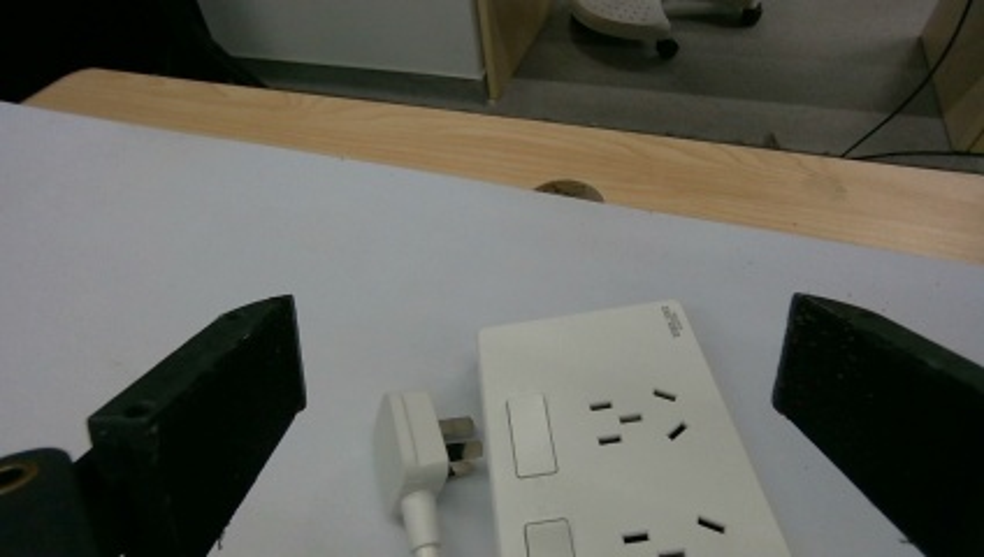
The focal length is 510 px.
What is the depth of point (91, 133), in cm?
39.6
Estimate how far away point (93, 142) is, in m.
0.386
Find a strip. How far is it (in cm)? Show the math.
Location: (627, 442)
Endpoints: (488, 459), (735, 427)
Size in pixels = sqrt((735 - 488)^2 + (459 - 427)^2) = 249 px
Physical size ≈ 8.5 cm
Depth = focal length * physical size / size in pixels = 510 * 8.5 / 249 = 17.4 cm
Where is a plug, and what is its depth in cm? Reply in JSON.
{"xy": [416, 453], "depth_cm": 16.7}
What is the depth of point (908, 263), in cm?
23.7
